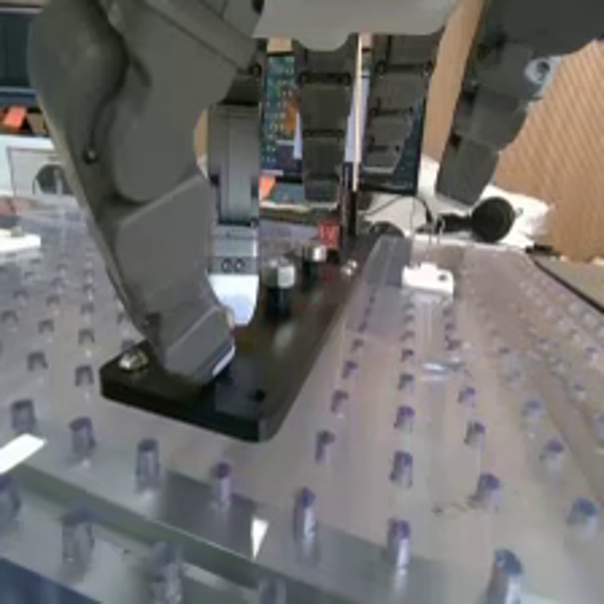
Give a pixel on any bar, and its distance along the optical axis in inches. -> 249,392, 5.1 inches
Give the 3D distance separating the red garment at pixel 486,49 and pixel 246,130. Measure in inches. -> no red garment in this image
